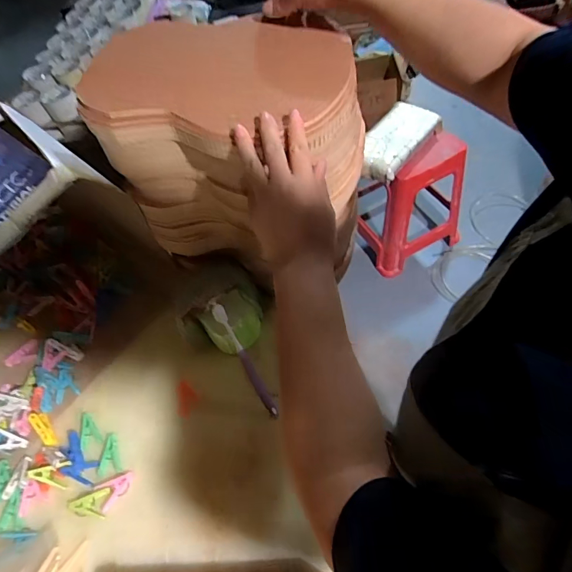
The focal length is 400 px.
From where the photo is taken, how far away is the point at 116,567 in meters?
0.510

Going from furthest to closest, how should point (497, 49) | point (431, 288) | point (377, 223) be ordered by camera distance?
point (377, 223) → point (431, 288) → point (497, 49)

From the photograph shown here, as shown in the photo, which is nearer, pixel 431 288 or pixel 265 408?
pixel 265 408

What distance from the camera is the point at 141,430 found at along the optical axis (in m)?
0.586

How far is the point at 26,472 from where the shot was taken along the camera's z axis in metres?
0.566

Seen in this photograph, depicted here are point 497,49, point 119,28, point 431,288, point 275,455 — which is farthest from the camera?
point 431,288

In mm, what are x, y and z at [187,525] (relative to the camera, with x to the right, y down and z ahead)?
(-128, 313, 525)

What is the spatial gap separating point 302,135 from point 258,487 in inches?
17.92

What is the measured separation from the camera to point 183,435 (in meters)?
0.582

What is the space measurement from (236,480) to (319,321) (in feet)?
1.096

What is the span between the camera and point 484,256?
160.1 centimetres

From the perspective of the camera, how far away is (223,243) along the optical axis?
0.591m

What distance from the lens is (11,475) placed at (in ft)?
1.910

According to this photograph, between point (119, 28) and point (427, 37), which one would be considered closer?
point (427, 37)

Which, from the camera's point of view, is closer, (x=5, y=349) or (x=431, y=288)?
(x=5, y=349)

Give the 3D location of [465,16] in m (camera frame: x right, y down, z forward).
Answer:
(0.182, -0.274, 0.408)

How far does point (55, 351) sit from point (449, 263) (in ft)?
4.679

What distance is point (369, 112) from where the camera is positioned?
1821mm

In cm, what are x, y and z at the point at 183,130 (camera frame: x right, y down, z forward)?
(-11.2, -16.9, 43.8)

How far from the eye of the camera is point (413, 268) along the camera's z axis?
161.8 cm

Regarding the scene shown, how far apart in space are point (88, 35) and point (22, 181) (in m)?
0.934

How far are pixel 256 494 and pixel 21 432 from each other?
368mm

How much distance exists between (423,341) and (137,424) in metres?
1.182
